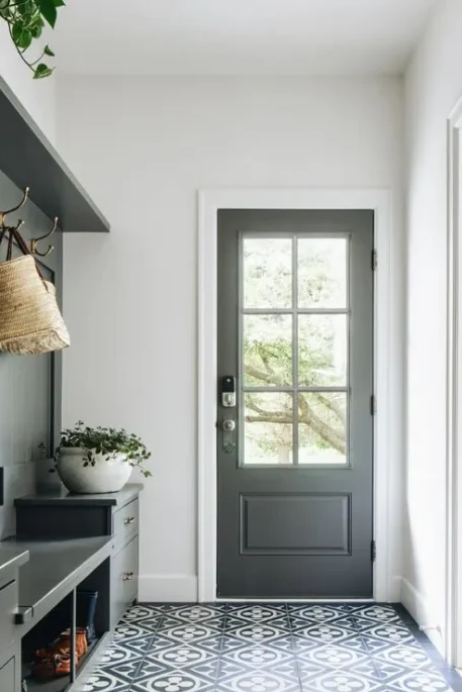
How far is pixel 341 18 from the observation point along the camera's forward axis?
3.45m

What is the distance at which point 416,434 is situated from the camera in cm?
362

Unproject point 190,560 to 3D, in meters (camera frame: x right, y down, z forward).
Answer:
(-0.20, 1.08, 3.92)

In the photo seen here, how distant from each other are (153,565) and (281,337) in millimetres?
1315

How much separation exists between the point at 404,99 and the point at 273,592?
8.50 feet

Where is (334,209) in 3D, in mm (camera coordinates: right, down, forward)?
(526, -695, 3989)

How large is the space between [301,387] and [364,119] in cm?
141

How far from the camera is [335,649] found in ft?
10.4

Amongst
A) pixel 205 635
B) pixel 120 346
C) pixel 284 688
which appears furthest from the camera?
pixel 120 346

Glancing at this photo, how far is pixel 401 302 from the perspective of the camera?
393 cm

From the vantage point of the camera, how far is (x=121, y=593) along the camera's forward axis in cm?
339

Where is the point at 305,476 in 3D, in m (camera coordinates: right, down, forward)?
(0.38, 0.66, 3.92)

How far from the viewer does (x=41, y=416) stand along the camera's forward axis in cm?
364

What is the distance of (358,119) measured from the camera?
4.01m

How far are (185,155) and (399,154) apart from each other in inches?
43.1

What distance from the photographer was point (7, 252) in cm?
303

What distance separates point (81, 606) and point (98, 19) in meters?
2.50

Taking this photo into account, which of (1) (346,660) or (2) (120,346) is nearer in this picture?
(1) (346,660)

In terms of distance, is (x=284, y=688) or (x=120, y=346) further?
(x=120, y=346)

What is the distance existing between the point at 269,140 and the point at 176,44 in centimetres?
65

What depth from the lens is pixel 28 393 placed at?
11.2ft

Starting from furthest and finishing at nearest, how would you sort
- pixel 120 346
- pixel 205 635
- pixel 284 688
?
1. pixel 120 346
2. pixel 205 635
3. pixel 284 688

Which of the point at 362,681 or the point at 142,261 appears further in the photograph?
the point at 142,261
